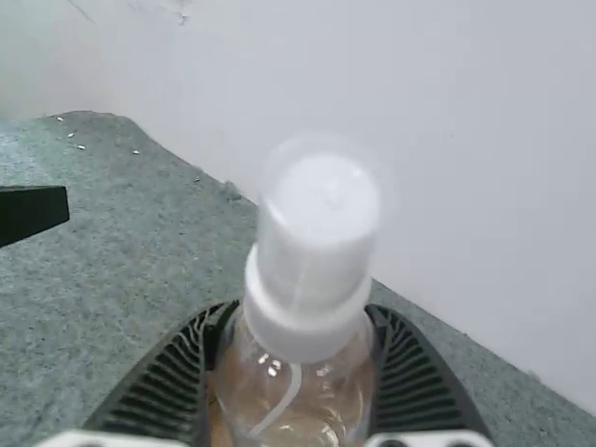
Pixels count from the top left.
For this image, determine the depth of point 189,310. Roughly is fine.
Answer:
0.41 m.
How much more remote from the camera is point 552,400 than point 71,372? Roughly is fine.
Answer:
0.09 m.
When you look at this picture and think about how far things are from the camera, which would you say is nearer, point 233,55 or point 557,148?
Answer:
Point 557,148.
